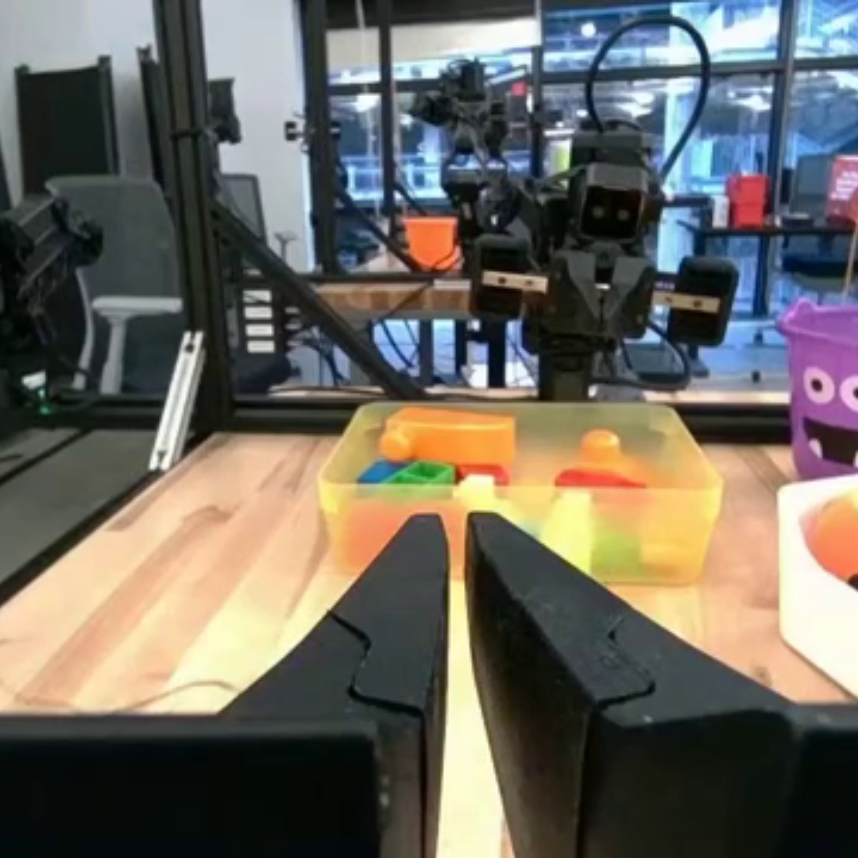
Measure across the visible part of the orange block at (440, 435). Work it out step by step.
Physical size ~ 9.9 cm
Endpoints: (385, 431), (514, 441)
Apparent size = sqrt((514 - 385)**2 + (441 - 431)**2) = 129 px
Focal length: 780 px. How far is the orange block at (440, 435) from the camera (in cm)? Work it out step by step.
Depth = focal length * physical size / apparent size = 780 * 9.9 / 129 = 59.9 cm
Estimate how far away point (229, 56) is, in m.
3.823
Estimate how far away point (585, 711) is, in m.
0.061
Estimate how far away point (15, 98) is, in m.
3.328
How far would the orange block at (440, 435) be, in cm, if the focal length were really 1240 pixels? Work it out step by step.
Depth = focal length * physical size / apparent size = 1240 * 9.9 / 129 = 95.2 cm
